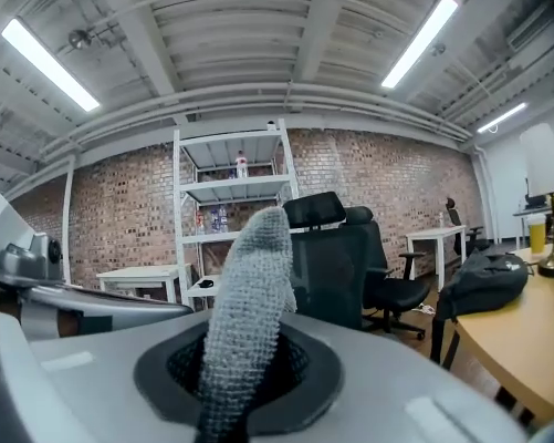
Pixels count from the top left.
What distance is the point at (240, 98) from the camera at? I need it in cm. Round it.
162

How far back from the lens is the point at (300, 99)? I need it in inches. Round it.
71

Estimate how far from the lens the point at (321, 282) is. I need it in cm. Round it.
73

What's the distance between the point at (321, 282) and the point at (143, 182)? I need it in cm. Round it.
224

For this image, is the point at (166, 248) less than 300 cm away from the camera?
yes

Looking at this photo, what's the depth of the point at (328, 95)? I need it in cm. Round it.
191

